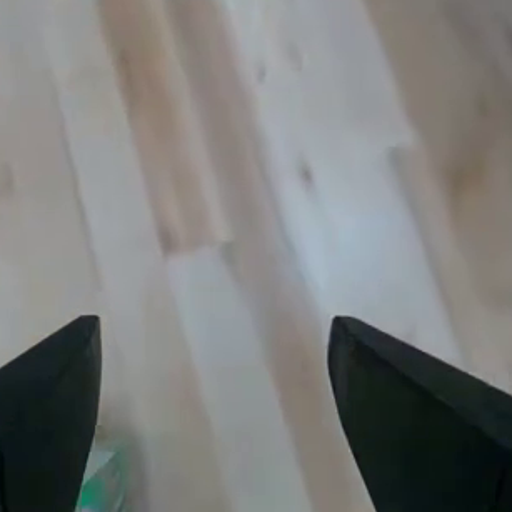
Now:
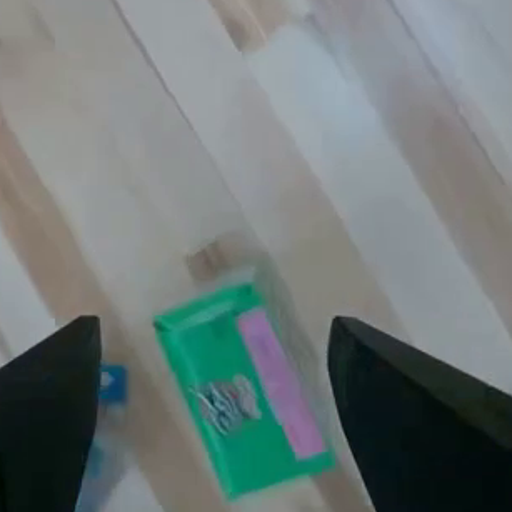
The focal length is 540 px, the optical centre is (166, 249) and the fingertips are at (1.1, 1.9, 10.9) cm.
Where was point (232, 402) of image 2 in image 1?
out of view
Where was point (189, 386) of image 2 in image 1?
out of view
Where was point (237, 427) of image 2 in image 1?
out of view
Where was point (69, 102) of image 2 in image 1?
[9, 248]
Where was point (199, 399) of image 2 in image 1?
out of view
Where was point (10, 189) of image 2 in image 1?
out of view
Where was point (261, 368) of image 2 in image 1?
out of view
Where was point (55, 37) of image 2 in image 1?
[16, 191]
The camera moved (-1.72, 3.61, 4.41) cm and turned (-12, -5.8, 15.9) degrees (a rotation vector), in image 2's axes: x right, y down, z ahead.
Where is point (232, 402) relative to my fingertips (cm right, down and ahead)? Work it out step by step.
Same point in image 1: out of view, so can't triangulate
Depth ≈ 18.6 cm
Right of the camera = (x − centre x) × depth ÷ focal length = (232 − 166) × 18.6 ÷ 540 = 2.3 cm
Down from the camera = (y − centre y) × depth ÷ focal length = (402 − 249) × 18.6 ÷ 540 = 5.3 cm
Offset = (right, down, depth) − fingertips = (2.3, 5.3, 18.6) − (1.1, 1.9, 10.9) = (1.2, 3.4, 7.7) cm
Would the fingertips close on that exact spot? no
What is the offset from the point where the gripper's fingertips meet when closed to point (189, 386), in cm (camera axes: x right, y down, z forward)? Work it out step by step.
Same point in image 1: out of view, so can't triangulate
Depth ≈ 19.1 cm
Right of the camera = (x − centre x) × depth ÷ focal length = (189 − 166) × 19.1 ÷ 540 = 0.8 cm
Down from the camera = (y − centre y) × depth ÷ focal length = (386 − 249) × 19.1 ÷ 540 = 4.8 cm
Offset = (right, down, depth) − fingertips = (0.8, 4.8, 19.1) − (1.1, 1.9, 10.9) = (-0.3, 2.9, 8.2) cm
Would the fingertips close on that exact spot? no
